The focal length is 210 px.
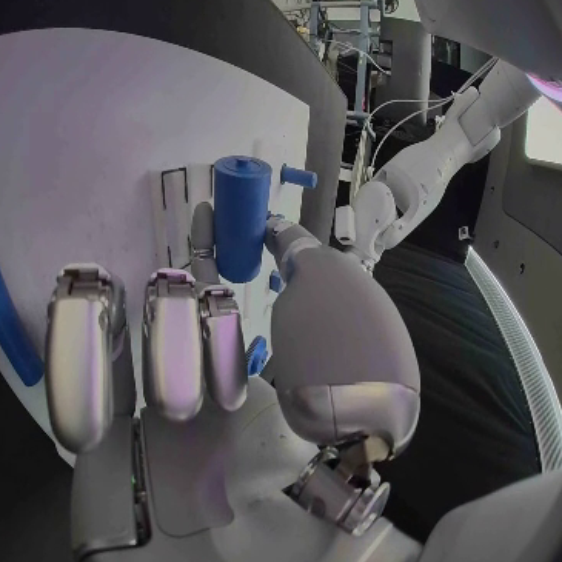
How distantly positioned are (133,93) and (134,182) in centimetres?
4.2

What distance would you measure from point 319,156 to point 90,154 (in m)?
0.411

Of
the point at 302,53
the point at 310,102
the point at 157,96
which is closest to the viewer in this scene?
the point at 157,96

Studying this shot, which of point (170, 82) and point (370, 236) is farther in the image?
point (370, 236)

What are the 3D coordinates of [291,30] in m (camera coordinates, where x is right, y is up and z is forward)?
(0.027, 0.266, 0.197)

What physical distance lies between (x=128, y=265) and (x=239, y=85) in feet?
0.495

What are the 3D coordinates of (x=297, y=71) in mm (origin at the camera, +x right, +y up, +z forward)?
(34, 239, 239)

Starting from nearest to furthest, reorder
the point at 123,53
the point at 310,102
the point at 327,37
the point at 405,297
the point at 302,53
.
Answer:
the point at 123,53
the point at 302,53
the point at 310,102
the point at 327,37
the point at 405,297

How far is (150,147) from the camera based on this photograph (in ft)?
0.308

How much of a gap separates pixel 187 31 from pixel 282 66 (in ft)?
0.495

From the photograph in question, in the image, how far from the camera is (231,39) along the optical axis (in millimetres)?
123

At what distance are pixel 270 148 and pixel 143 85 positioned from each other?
15.2cm

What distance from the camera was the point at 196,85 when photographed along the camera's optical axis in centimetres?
10.9

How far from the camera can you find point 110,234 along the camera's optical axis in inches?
3.39

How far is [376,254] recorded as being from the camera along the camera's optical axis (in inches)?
14.52

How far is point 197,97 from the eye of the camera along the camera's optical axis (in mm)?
114

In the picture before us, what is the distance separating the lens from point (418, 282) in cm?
191.9

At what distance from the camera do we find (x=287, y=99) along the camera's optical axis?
226mm

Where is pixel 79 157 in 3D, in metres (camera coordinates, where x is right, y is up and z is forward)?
(-0.093, 0.046, 0.059)

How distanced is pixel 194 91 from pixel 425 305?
200.4 centimetres

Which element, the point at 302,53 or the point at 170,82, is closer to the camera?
the point at 170,82

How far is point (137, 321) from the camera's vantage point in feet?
0.388

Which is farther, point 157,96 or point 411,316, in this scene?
point 411,316
